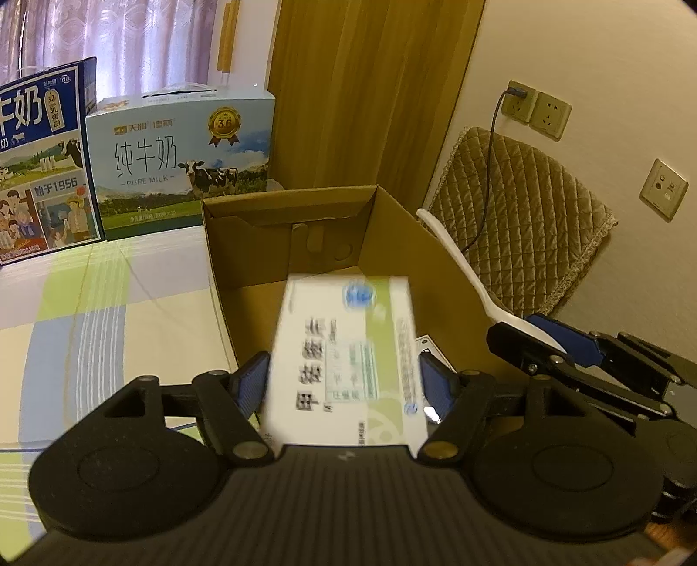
1. In this image, is the desk located at (x=109, y=305) over 13 centimeters away from the camera? (yes/no)
Don't guess: give "None" if it isn't shown.
Yes.
2. the depth at point (x=592, y=326) (centimeters)?
55.5 centimeters.
3. Please report the distance between the lens and the white-and-green carton located at (x=349, y=348). I need it in centimeters. Don't guess: give "None" if it isn't shown.
14.1 centimeters.
4. Find the distance between point (x=390, y=301) and the camera. I need it in centimeters.
16.2 centimeters.
